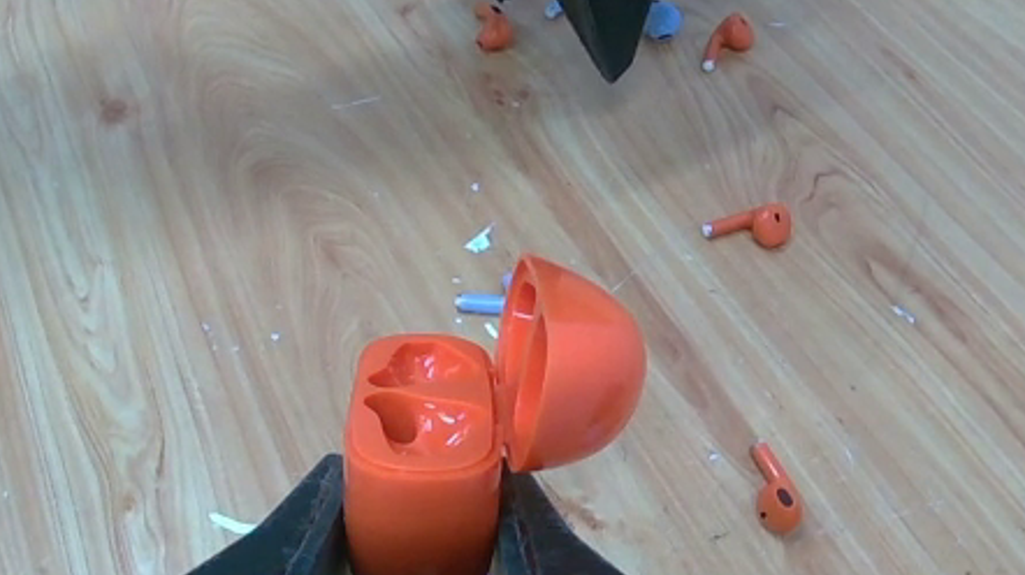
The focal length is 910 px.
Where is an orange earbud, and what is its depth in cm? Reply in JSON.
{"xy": [778, 501], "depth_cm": 28.4}
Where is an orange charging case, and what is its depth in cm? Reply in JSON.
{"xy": [441, 413], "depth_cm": 12.0}
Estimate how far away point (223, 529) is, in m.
0.29
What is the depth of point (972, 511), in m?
0.29
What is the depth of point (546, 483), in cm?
29.6
